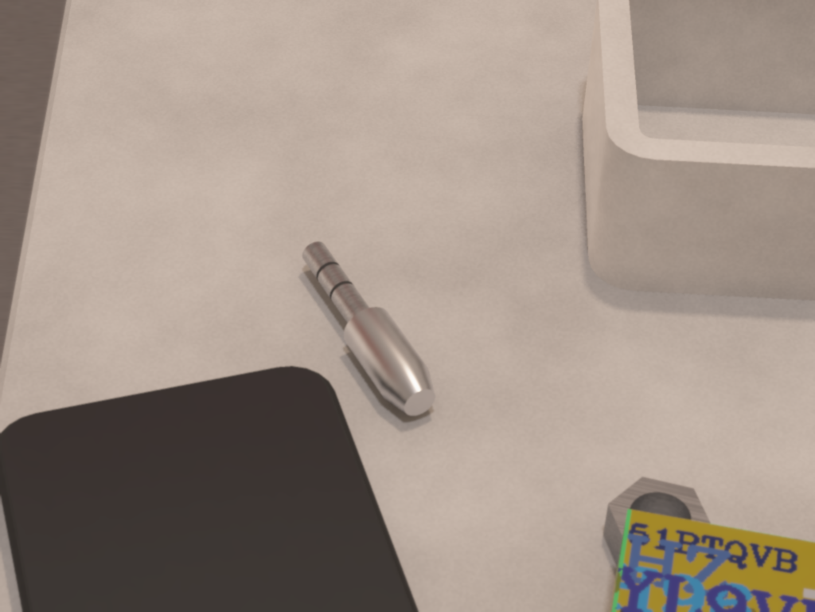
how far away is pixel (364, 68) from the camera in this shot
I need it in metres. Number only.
0.511
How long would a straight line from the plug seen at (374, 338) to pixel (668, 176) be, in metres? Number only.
0.078
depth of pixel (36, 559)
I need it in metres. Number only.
0.371
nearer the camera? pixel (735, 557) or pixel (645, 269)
pixel (735, 557)
